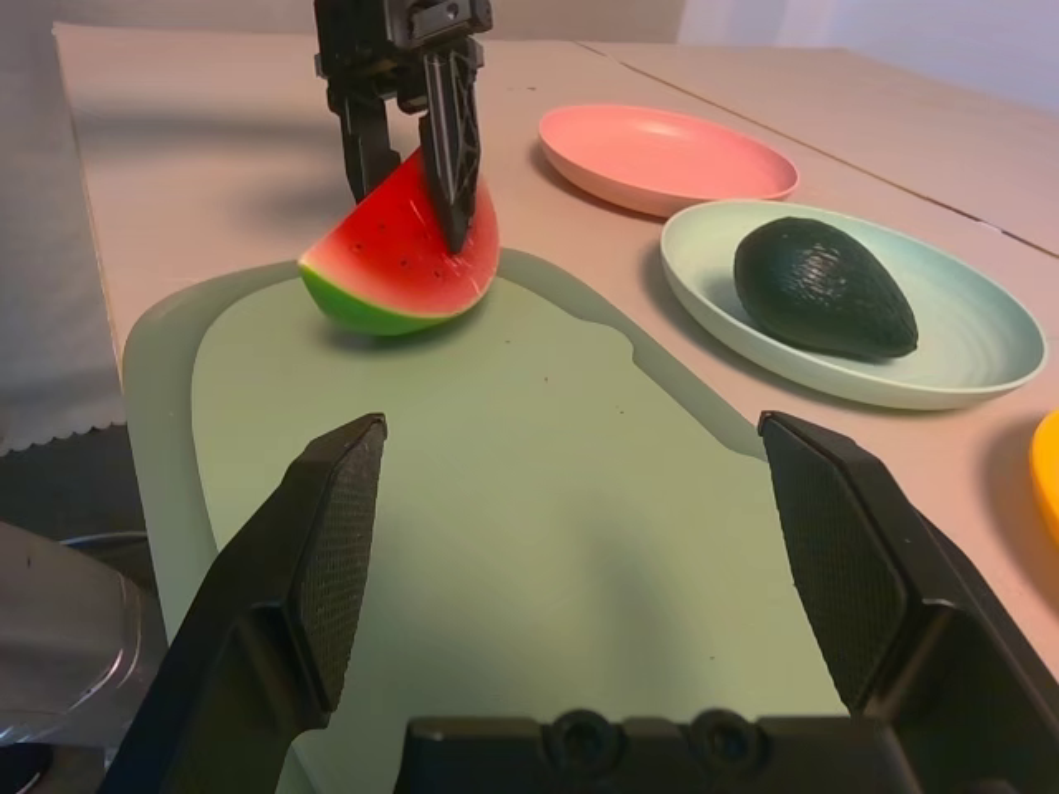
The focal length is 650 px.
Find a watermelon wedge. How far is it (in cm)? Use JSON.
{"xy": [384, 277], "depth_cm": 25.7}
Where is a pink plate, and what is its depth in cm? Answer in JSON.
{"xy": [649, 161], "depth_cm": 50.4}
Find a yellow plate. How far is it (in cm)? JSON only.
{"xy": [1046, 439], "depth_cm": 25.7}
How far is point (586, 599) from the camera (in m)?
0.199
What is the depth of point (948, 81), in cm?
102.3
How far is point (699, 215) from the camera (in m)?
0.386
